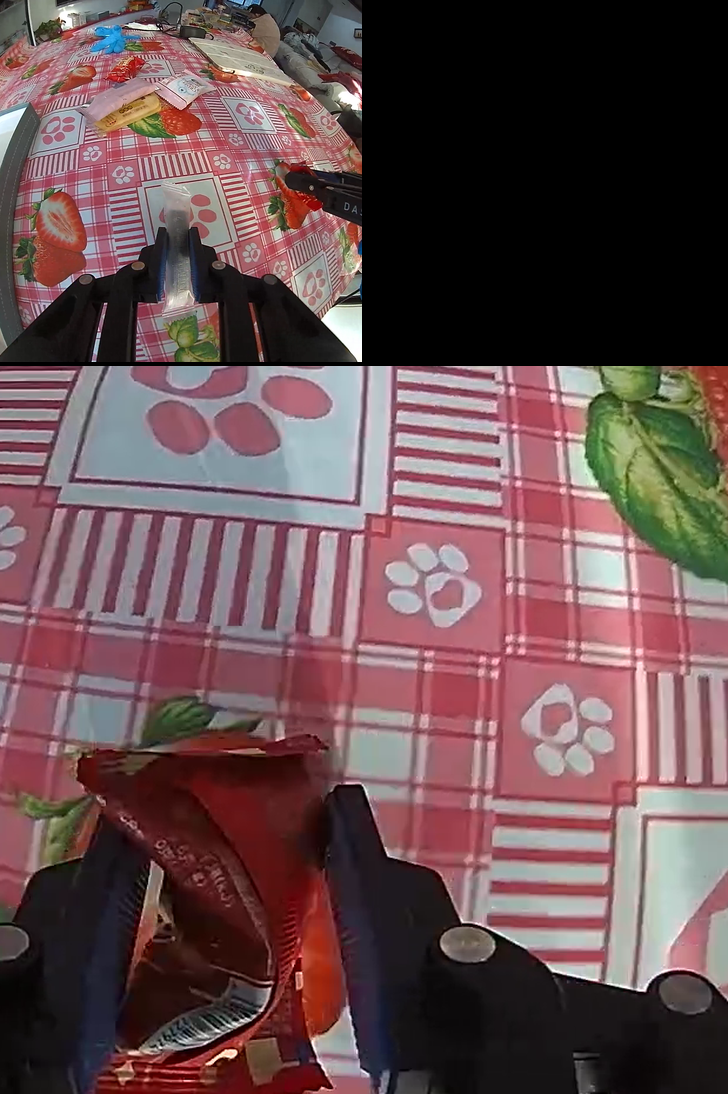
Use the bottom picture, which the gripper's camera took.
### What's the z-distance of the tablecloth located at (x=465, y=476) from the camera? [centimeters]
15.0 cm

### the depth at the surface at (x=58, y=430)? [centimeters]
14.4 cm

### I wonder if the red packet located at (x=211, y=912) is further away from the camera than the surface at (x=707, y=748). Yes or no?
no

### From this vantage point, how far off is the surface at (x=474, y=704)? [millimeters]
139 mm

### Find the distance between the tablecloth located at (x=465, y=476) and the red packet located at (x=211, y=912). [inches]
4.1 in

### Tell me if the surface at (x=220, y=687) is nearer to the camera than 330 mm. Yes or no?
yes

